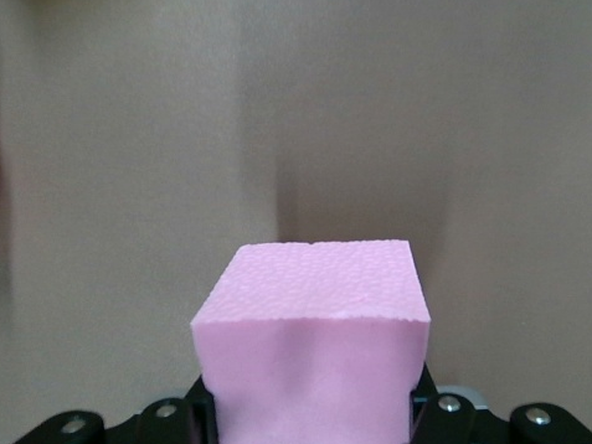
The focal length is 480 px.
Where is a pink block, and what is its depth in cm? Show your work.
Location: (312, 331)
Edges: (200, 360), (423, 360)
Size in the image = 423 - 200 = 223 px
Physical size ≈ 5.7 cm
Depth = focal length × physical size / size in the image = 480 × 5.7 / 223 = 12.3 cm
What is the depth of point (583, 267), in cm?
21.8
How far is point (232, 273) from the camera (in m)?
0.146
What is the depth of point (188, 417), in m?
0.111
